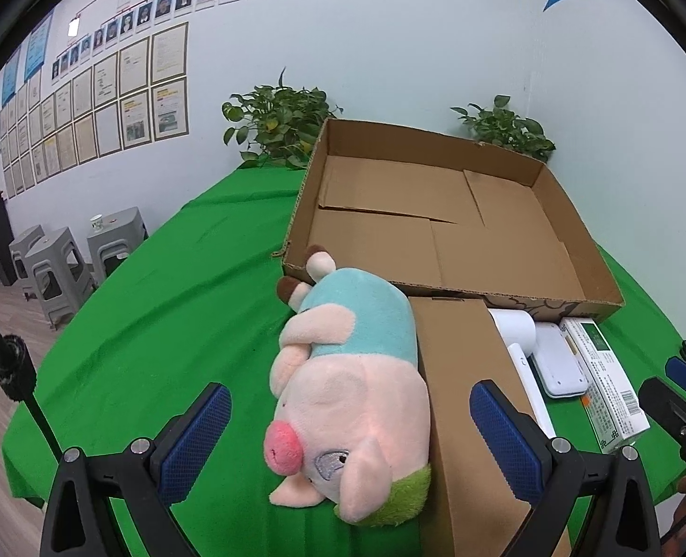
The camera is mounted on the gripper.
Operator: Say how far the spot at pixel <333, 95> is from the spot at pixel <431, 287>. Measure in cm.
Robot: 124.3
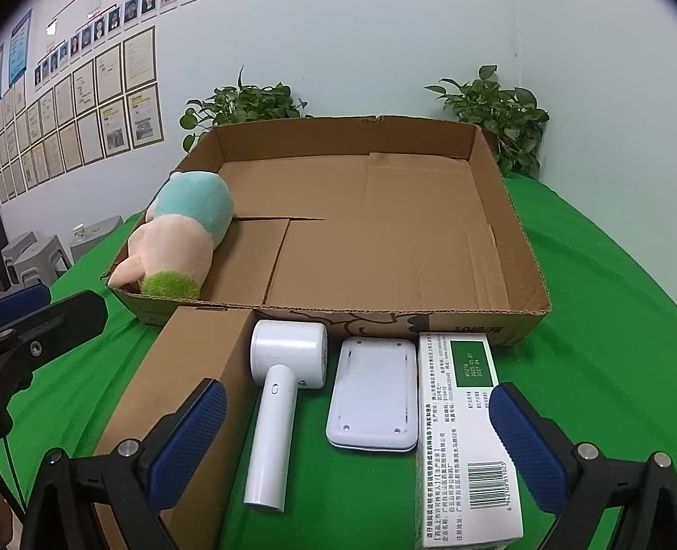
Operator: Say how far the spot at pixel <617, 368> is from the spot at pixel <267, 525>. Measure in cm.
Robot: 38.4
